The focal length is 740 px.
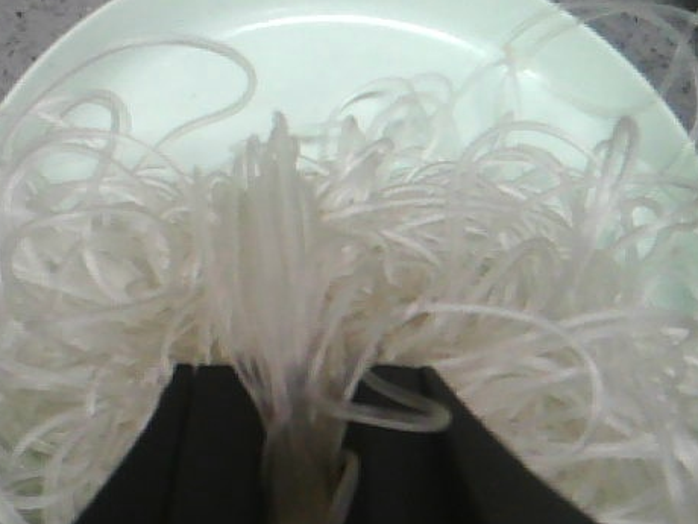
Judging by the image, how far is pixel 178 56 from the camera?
0.20 metres

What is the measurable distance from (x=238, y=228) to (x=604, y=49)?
0.12 meters

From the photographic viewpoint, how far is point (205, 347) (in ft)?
0.43

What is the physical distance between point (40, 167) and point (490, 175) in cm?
11.2

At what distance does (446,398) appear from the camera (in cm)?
10.5

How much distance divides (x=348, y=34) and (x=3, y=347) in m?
0.12

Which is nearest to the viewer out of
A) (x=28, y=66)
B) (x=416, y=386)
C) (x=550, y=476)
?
(x=416, y=386)

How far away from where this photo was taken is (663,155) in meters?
0.19

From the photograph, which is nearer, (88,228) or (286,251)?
(286,251)

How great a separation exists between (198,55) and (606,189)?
0.373ft

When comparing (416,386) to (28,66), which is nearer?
(416,386)

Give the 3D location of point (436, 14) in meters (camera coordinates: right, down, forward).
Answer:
(0.024, -0.070, 0.211)

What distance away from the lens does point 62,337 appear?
0.15 metres

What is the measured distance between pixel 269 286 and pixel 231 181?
1.81 inches

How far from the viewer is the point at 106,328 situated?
0.15m

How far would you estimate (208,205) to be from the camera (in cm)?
15.6

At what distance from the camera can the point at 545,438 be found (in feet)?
0.46

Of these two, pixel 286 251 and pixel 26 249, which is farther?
pixel 26 249

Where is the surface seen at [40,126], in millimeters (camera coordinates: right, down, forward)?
(-77, -34, 182)

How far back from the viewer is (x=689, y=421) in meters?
0.15

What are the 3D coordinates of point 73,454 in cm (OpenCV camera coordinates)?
(-5.5, 3.8, 14.6)

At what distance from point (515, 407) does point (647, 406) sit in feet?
0.09

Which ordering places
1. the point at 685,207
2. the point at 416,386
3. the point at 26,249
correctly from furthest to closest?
the point at 685,207 > the point at 26,249 > the point at 416,386
